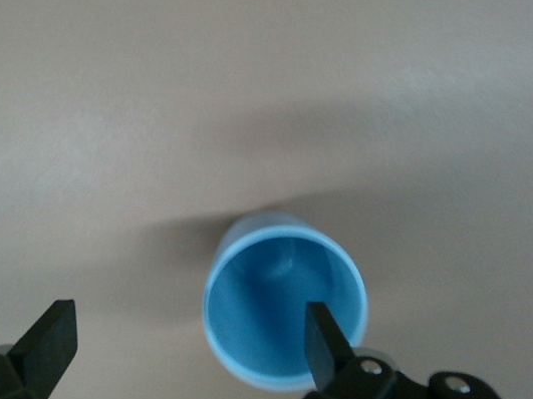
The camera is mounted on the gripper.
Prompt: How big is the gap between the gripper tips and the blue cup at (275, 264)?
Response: 12.1 cm.

